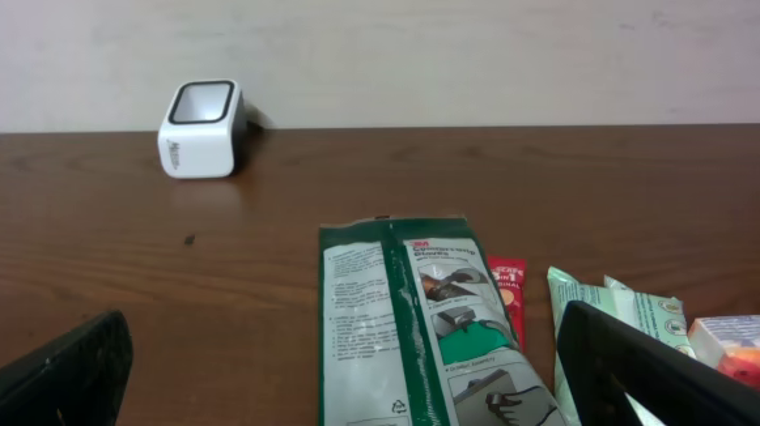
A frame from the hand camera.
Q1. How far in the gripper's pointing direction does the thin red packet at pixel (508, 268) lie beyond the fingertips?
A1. Around 21.1cm

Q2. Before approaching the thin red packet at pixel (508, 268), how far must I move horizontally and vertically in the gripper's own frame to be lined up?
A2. Right: 13.5cm, down: 12.8cm

